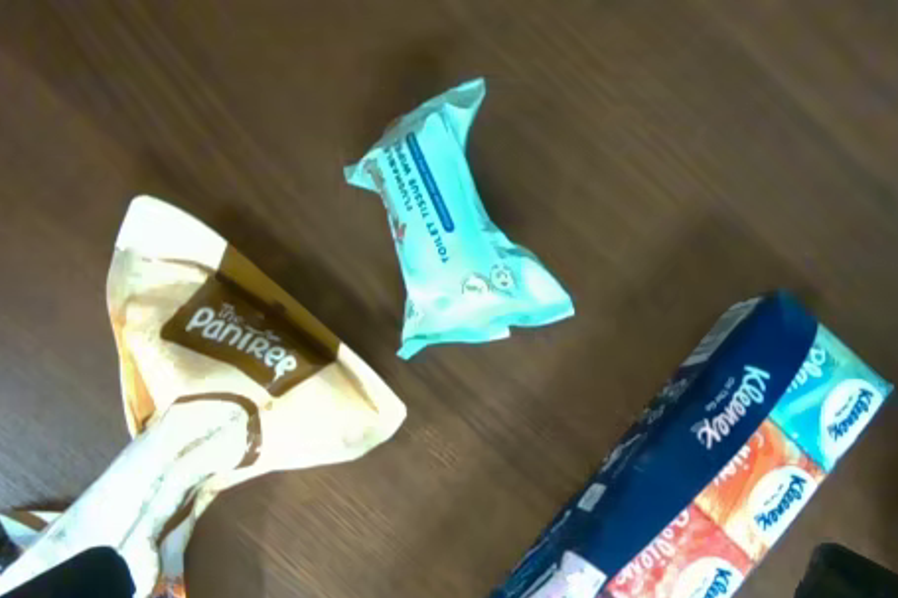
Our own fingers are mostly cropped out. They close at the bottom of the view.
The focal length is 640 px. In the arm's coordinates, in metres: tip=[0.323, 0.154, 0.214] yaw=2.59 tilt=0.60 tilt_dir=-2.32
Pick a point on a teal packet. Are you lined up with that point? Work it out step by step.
Teal packet: at (482, 289)
Going straight down, the gripper lands at: (425, 481)
Offset right in the picture ≈ 0.021 m
Offset up in the picture ≈ 0.087 m
Picture right, in the arm's axes = (cos(yaw), sin(yaw)) = (cos(2.59), sin(2.59)) = (-0.852, 0.524)
Picture up, in the arm's axes = (-sin(yaw), cos(yaw)) = (-0.524, -0.852)
Move = offset right × picture right + offset up × picture up = 0.021 × (-0.852, 0.524) + 0.087 × (-0.524, -0.852) = (-0.063, -0.063) m
Goal = tip + move = (0.323, 0.154) + (-0.063, -0.063) = (0.260, 0.091) m
Length of the move = √((-0.063)² + (-0.063)²) = 0.089 m
Lined up (within 0.02 m)? 0.089 ≥ 0.02, so no
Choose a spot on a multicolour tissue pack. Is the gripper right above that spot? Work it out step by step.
Multicolour tissue pack: at (622, 583)
Going straight down, the gripper lands at: (425, 481)
Offset right in the picture ≈ 0.081 m
Offset up in the picture ≈ -0.038 m
Picture right, in the arm's axes = (cos(yaw), sin(yaw)) = (cos(2.59), sin(2.59)) = (-0.852, 0.524)
Picture up, in the arm's axes = (-sin(yaw), cos(yaw)) = (-0.524, -0.852)
Move = offset right × picture right + offset up × picture up = 0.081 × (-0.852, 0.524) + (-0.038) × (-0.524, -0.852) = (-0.049, 0.075) m
Goal = tip + move = (0.323, 0.154) + (-0.049, 0.075) = (0.274, 0.229) m
Length of the move = √((-0.049)² + 0.075²) = 0.090 m
Lined up (within 0.02 m)? 0.090 ≥ 0.02, so no
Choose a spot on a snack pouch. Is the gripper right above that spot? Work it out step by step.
Snack pouch: at (255, 397)
Going straight down, the gripper lands at: (425, 481)
Offset right in the picture ≈ -0.074 m
Offset up in the picture ≈ 0.038 m
Picture right, in the arm's axes = (cos(yaw), sin(yaw)) = (cos(2.59), sin(2.59)) = (-0.852, 0.524)
Picture up, in the arm's axes = (-sin(yaw), cos(yaw)) = (-0.524, -0.852)
Move = offset right × picture right + offset up × picture up = -0.074 × (-0.852, 0.524) + 0.038 × (-0.524, -0.852) = (0.043, -0.071) m
Goal = tip + move = (0.323, 0.154) + (0.043, -0.071) = (0.366, 0.083) m
Length of the move = √(0.043² + (-0.071)²) = 0.083 m
Lined up (within 0.02 m)? 0.083 ≥ 0.02, so no
